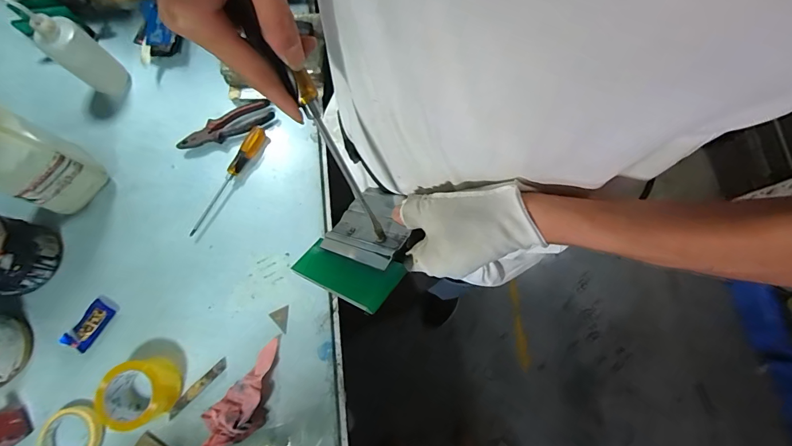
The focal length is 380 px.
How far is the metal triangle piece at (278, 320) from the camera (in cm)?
68.5
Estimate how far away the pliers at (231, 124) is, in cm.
75.0
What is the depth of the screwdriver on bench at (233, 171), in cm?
72.7
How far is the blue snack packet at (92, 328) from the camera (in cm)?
67.9
